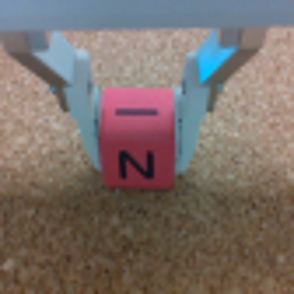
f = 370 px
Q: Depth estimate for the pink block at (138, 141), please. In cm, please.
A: about 16.4 cm
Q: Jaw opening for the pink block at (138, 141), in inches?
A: about 1.3 in
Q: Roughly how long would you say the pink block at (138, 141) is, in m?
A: about 0.048 m
